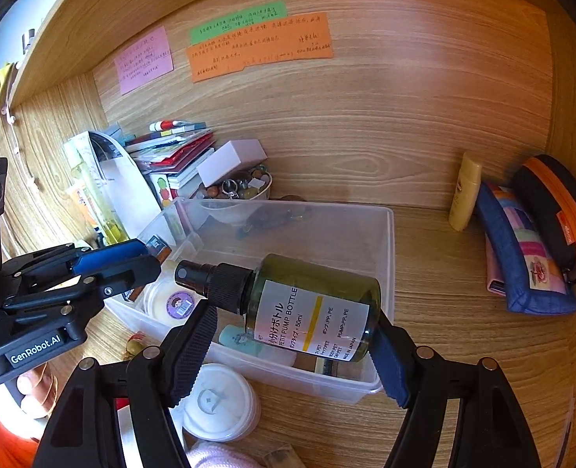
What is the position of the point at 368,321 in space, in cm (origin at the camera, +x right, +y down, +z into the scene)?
(3.1, 3.3, 8.4)

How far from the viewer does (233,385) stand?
149 millimetres

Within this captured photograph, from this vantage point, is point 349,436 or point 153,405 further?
point 349,436

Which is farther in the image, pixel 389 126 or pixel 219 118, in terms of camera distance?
pixel 219 118

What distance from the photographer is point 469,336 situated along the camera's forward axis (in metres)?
0.164

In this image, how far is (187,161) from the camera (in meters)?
0.293

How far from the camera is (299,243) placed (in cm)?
27.4

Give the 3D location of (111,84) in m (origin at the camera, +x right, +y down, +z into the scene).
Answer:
(-0.350, -0.302, 0.315)

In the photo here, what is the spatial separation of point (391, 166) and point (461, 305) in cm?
20.0

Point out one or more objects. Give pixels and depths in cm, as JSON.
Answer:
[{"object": "table", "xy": [451, 419], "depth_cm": 11.4}]

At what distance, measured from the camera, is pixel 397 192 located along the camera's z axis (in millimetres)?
321

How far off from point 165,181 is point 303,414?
31.2 cm

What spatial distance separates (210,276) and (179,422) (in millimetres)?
132

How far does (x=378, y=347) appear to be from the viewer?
0.084m

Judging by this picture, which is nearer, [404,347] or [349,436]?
[404,347]

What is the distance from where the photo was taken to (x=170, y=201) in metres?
0.311

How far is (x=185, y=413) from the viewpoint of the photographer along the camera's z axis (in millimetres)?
133

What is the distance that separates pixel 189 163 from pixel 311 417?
32.7 centimetres
